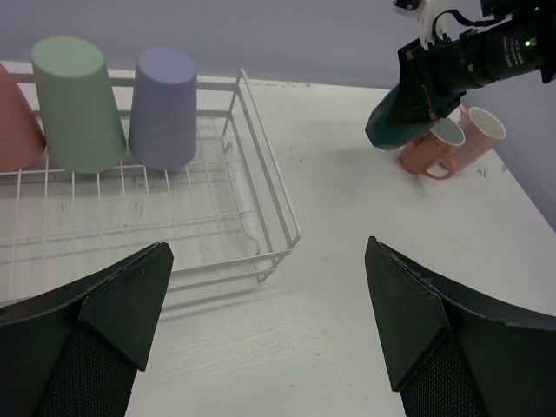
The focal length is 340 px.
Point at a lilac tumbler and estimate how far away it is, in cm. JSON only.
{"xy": [162, 128], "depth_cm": 37.9}
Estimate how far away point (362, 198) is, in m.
0.581
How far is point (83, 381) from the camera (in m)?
0.087
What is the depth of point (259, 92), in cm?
64.4
